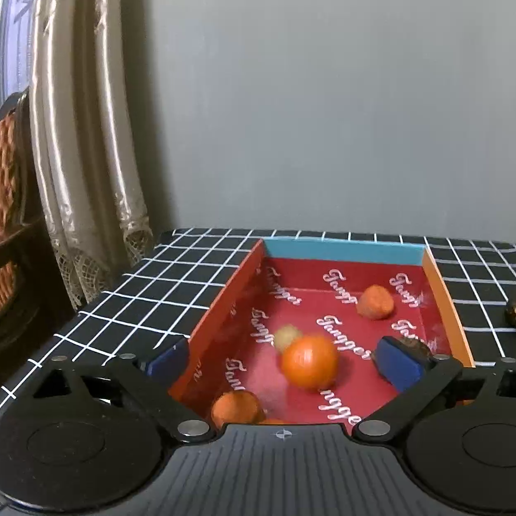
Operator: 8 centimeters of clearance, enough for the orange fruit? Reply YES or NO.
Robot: YES
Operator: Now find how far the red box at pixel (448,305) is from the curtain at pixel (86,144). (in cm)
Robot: ~59.3 centimeters
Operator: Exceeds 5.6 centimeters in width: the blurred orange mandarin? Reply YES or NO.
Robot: NO
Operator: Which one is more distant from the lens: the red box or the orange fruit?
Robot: the orange fruit
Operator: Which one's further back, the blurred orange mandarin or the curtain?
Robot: the curtain
